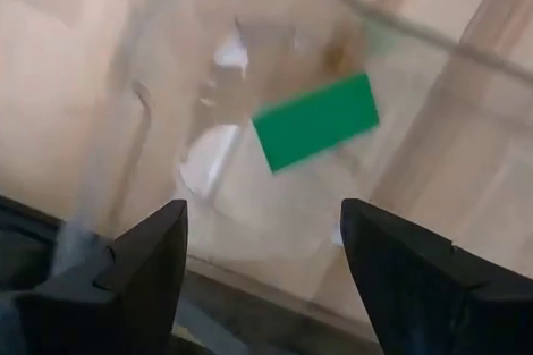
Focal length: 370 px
Taking its longest dimension, the green block measures about 6.3 cm.
To fit around the green block, the fingers should spread 3.1 cm.
The green block sits 18.4 cm from the camera.
